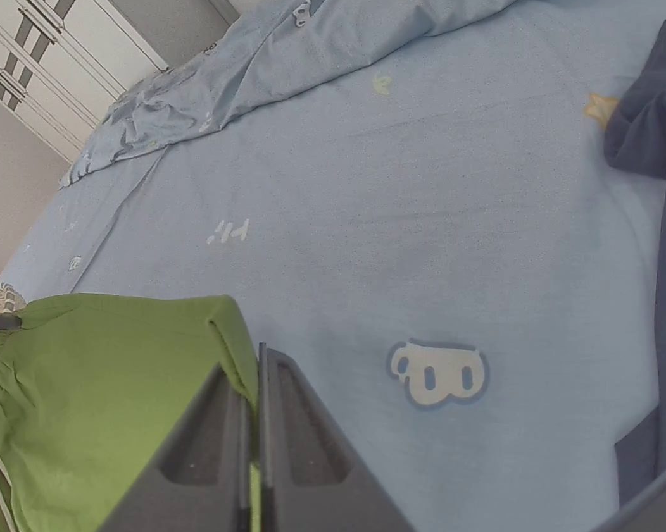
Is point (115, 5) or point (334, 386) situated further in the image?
point (115, 5)

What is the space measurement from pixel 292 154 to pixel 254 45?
0.278 metres

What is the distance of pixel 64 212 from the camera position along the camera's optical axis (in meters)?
0.724

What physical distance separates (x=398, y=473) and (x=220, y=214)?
11.33 inches

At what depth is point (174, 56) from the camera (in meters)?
0.998

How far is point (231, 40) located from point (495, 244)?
0.625 metres

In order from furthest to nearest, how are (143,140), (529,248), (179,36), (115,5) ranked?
(179,36)
(115,5)
(143,140)
(529,248)

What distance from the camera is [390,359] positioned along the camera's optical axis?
0.634ft

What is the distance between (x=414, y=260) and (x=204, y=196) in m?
0.278

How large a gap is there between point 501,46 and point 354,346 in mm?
299

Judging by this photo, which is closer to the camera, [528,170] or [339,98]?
[528,170]

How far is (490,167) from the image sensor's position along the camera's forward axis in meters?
0.219

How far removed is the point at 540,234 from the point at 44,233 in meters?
1.137

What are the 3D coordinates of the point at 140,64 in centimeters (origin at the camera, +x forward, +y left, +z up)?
(98.7, 74.6, 79.3)

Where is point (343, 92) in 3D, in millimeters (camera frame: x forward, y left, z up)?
(354, -20, 199)

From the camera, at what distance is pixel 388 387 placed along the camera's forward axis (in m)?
0.186

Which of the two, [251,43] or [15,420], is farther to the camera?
[251,43]

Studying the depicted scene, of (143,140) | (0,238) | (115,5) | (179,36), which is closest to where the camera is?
(143,140)

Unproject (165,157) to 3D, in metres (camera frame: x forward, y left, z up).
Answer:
(0.523, 0.304, 0.193)

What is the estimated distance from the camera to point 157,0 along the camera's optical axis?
893 mm

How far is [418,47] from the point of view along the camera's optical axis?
32.8 centimetres

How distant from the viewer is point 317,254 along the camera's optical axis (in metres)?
0.254

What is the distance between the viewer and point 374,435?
0.176m
